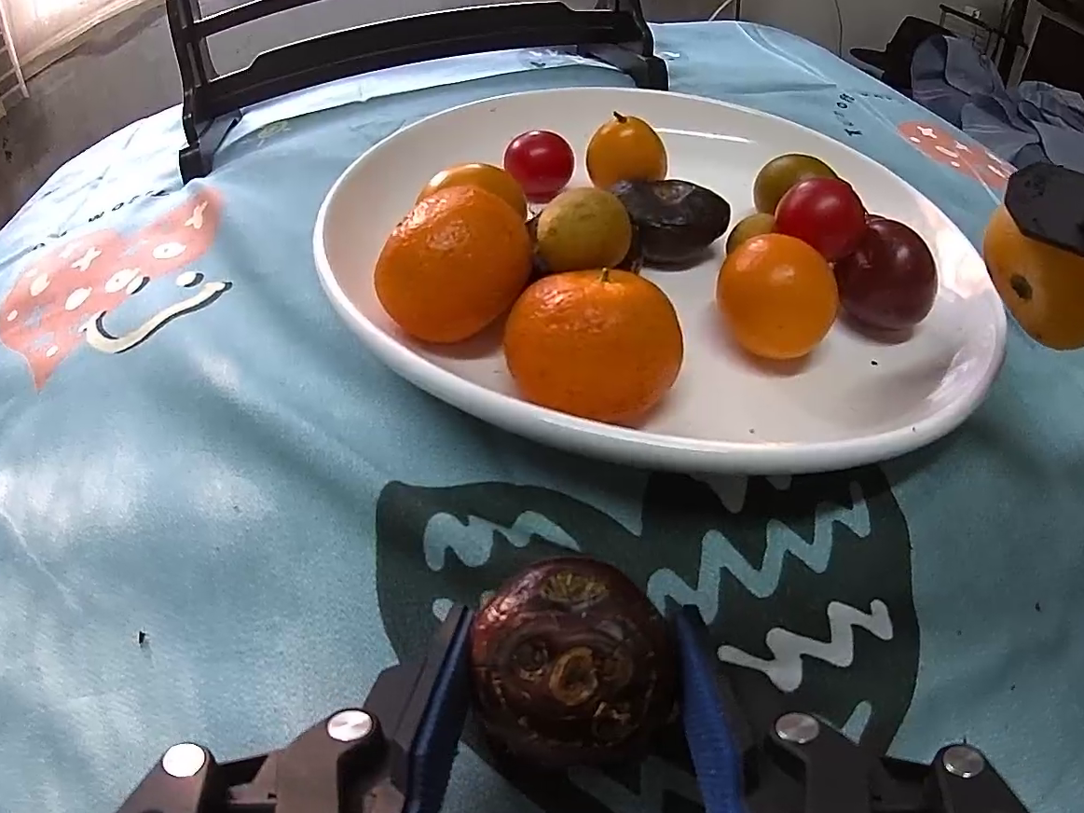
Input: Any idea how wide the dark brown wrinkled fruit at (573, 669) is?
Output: 3.8 cm
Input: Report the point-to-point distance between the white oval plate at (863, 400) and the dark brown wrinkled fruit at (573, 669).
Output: 12.4 cm
